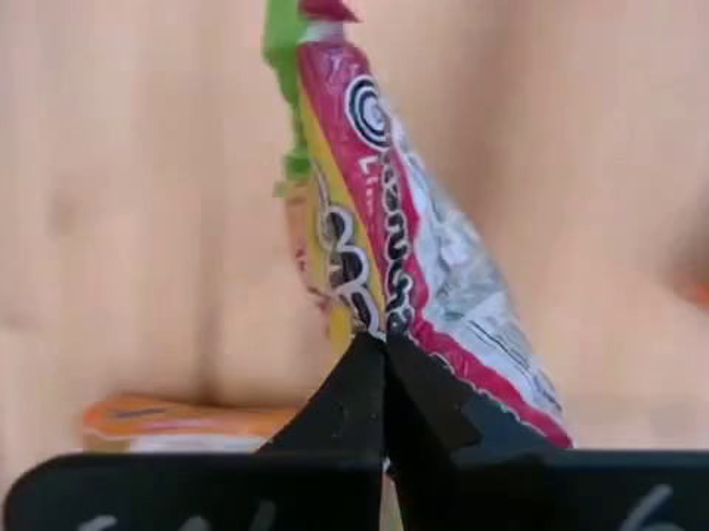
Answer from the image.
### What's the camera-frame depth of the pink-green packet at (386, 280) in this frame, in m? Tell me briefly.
The depth of the pink-green packet at (386, 280) is 0.107 meters.

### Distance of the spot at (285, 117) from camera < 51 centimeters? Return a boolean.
True

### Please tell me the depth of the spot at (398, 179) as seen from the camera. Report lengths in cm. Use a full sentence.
Relative to the camera, the spot at (398, 179) sits at a depth of 11.4 centimeters.

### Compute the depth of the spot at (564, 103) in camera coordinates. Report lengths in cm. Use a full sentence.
The camera is separated from the spot at (564, 103) by 22.2 centimeters.

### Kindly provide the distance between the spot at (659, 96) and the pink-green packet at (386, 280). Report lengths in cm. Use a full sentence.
The real-world distance between the spot at (659, 96) and the pink-green packet at (386, 280) is approximately 19.0 centimeters.

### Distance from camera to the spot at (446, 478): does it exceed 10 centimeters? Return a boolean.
False

